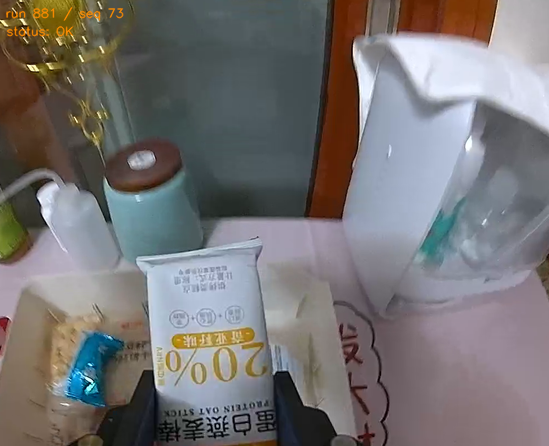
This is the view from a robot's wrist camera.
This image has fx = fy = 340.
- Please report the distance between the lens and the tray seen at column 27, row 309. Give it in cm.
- About 27.4 centimetres.
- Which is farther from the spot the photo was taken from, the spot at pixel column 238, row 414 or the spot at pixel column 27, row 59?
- The spot at pixel column 27, row 59.
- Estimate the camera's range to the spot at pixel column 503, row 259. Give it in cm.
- About 31.3 centimetres.
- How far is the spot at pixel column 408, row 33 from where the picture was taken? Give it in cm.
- About 32.0 centimetres.
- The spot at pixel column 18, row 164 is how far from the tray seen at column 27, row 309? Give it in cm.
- About 26.5 centimetres.
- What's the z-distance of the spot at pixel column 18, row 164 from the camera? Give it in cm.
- About 40.5 centimetres.
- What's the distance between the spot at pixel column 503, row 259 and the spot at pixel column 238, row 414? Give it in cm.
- About 34.9 centimetres.
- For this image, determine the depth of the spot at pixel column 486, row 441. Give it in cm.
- About 27.6 centimetres.
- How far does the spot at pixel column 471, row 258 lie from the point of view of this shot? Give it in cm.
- About 31.2 centimetres.
